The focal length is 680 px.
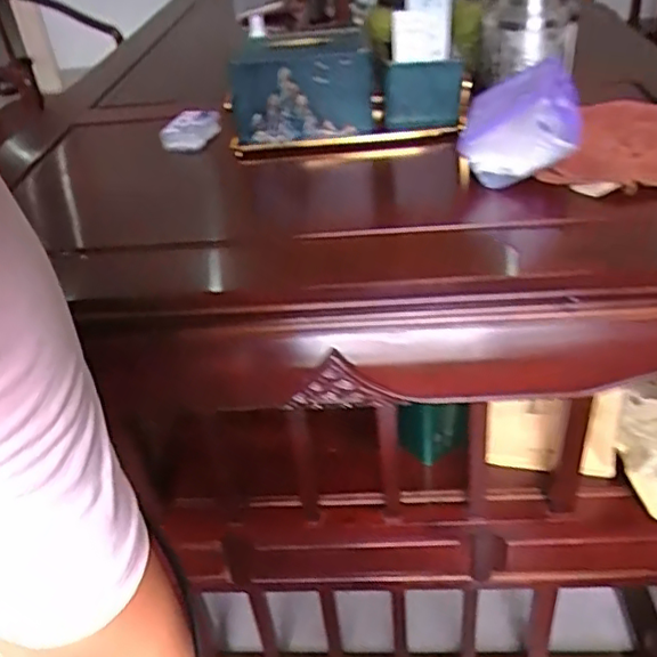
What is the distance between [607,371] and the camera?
637mm

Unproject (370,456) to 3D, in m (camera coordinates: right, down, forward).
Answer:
(0.052, 0.160, 0.848)

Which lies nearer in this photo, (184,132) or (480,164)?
(480,164)

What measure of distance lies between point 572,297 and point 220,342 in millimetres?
326

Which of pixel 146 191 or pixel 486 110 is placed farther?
pixel 146 191

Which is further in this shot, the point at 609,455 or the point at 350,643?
the point at 350,643

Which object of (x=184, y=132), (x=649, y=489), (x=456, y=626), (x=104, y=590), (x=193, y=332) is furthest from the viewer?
(x=456, y=626)

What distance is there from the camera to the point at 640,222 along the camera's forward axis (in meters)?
0.671

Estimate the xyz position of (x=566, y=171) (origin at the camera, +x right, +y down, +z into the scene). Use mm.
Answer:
(243, -160, 696)

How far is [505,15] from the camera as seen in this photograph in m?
0.777

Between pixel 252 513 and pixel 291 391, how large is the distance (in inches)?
10.52

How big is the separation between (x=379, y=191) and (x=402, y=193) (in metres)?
0.029

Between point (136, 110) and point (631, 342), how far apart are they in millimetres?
794

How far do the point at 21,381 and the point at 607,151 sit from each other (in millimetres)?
646

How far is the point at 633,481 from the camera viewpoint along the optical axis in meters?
0.786

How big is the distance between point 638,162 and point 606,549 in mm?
463

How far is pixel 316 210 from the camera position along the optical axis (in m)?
0.875

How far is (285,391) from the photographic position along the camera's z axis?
2.173 ft

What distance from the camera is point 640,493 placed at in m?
0.782

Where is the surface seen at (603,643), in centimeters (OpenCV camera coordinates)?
(44.3, 50.8, 109.5)

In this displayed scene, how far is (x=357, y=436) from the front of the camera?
84.5 centimetres

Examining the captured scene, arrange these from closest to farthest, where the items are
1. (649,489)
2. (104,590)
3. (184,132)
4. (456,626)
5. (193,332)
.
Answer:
(104,590) → (193,332) → (649,489) → (184,132) → (456,626)

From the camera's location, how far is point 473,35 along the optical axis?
0.848 meters
